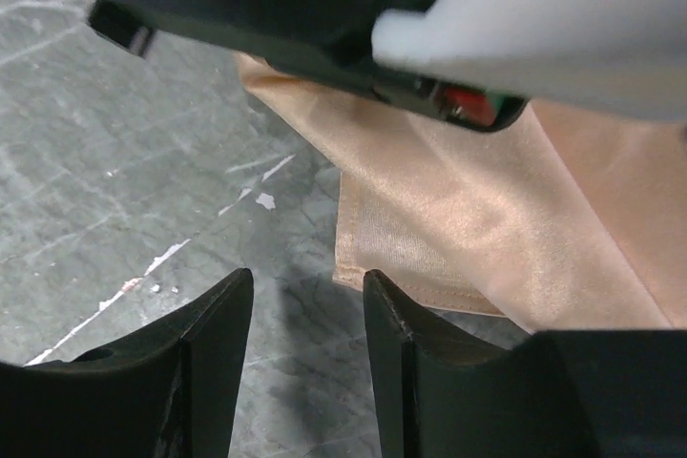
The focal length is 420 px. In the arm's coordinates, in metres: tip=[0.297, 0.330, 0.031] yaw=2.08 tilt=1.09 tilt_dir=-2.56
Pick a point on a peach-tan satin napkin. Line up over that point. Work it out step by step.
Peach-tan satin napkin: at (542, 223)
Going straight down, the gripper lands at: (317, 283)
Error right in the image ≈ 0.084 m
Error up in the image ≈ 0.019 m
Image right, in the arm's axes = (cos(yaw), sin(yaw)) = (cos(2.08), sin(2.08)) = (-0.487, 0.873)
Image up, in the arm's axes = (-sin(yaw), cos(yaw)) = (-0.873, -0.487)
Move = error right * image right + error up * image up = 0.084 * (-0.487, 0.873) + 0.019 * (-0.873, -0.487) = (-0.057, 0.064) m
Goal = tip + move = (0.297, 0.330) + (-0.057, 0.064) = (0.240, 0.394) m
Distance to move = sqrt((-0.057)^2 + 0.064^2) = 0.086 m
Lined up before the move (within 0.02 m)? 0.086 >= 0.02, so no
